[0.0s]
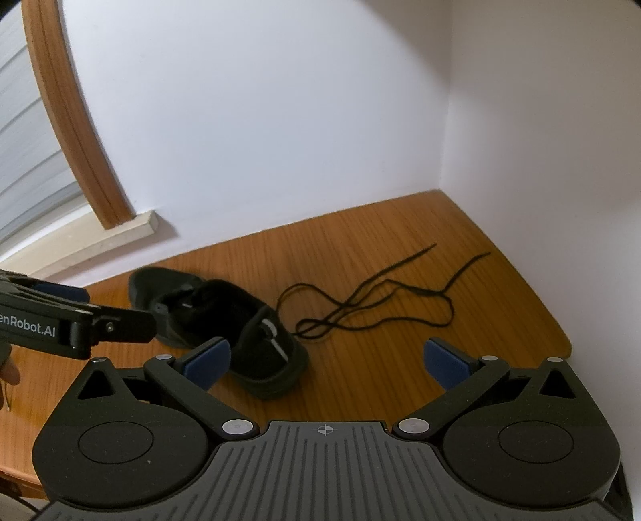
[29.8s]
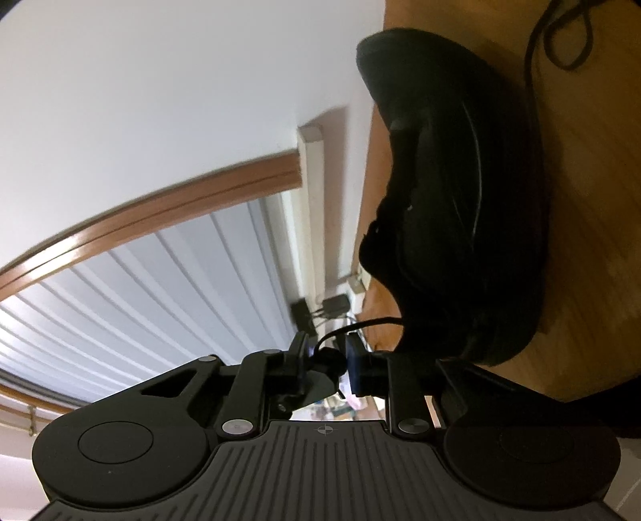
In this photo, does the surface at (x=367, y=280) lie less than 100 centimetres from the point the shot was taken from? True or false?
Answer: True
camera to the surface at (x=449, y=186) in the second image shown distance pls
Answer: 18.0 centimetres
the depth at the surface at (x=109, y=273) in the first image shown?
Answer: 50.9 centimetres
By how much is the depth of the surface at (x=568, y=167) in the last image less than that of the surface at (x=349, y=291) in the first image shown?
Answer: 29.7 centimetres
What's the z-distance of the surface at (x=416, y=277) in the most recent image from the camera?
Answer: 20.0 centimetres
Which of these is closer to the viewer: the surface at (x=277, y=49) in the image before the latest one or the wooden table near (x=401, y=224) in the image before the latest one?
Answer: The surface at (x=277, y=49) in the image before the latest one
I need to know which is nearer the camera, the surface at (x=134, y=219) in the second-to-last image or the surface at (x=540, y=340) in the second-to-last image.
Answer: The surface at (x=540, y=340) in the second-to-last image
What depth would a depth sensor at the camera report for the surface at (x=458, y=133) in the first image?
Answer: 47.0 centimetres
